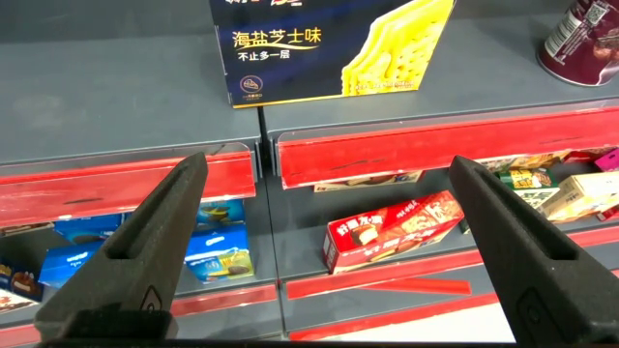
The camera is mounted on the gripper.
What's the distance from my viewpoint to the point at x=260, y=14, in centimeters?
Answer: About 18.2 cm.
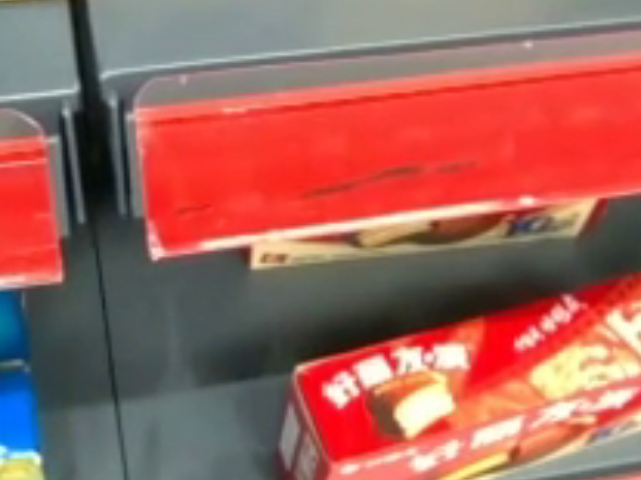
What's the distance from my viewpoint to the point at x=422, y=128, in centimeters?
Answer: About 24.2 cm.
